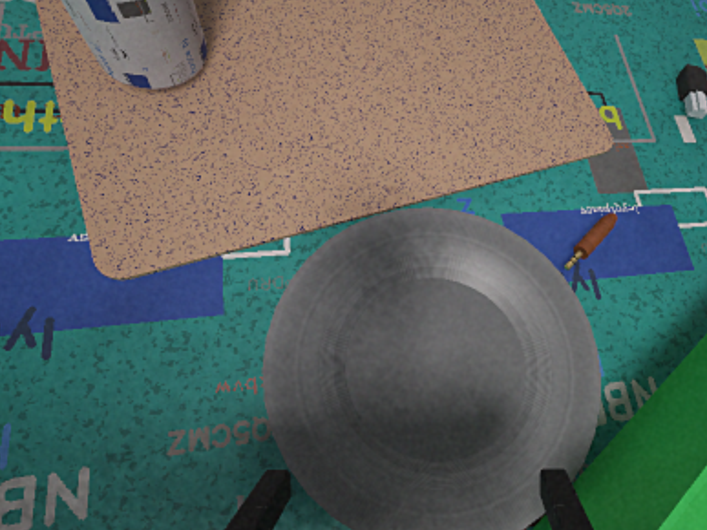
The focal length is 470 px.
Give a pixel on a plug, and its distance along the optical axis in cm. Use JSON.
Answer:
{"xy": [592, 238], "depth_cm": 24.1}

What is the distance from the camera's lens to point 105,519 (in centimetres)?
19.9

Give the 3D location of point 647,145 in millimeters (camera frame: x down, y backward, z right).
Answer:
(-79, -279, 195)

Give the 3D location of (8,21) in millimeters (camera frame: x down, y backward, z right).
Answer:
(-125, -290, -172)

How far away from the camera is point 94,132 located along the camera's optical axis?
263 mm

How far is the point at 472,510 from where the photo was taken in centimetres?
18.7

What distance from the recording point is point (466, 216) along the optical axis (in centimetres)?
23.7

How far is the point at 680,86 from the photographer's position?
29.4cm

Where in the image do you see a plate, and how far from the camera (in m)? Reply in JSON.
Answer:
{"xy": [430, 379], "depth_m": 0.216}

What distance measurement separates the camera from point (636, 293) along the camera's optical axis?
23.9 centimetres

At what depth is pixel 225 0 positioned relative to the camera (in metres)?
0.301

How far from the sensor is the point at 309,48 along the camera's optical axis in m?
0.291
